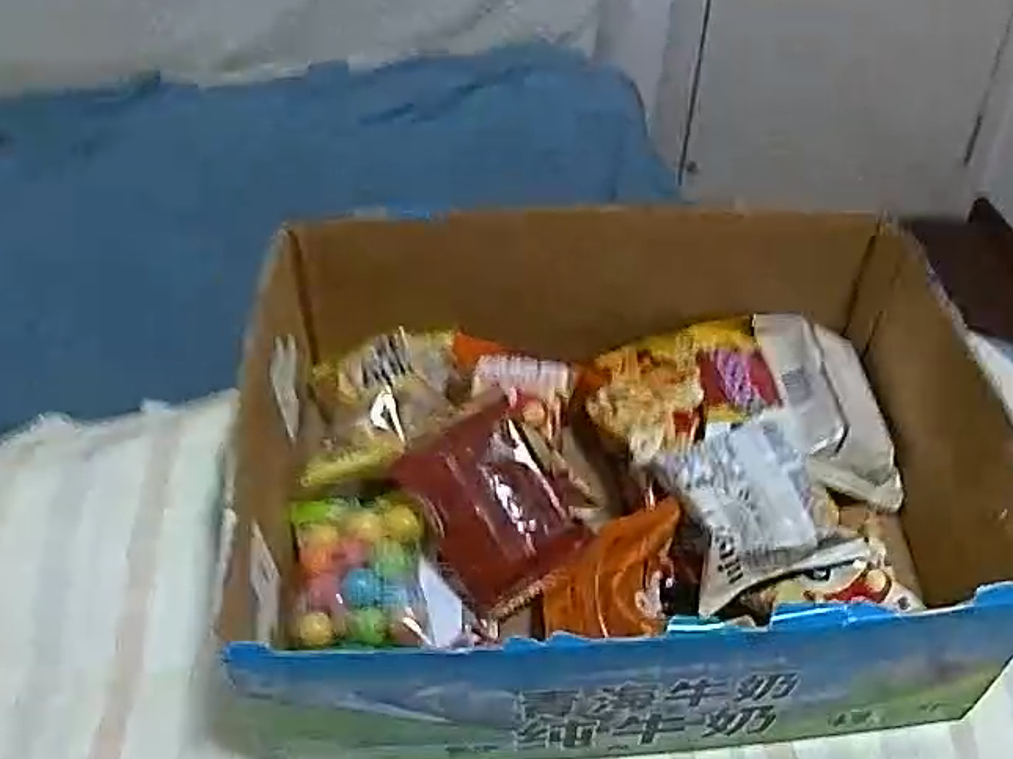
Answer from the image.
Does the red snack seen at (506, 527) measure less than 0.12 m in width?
yep

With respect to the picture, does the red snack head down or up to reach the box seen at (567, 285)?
up

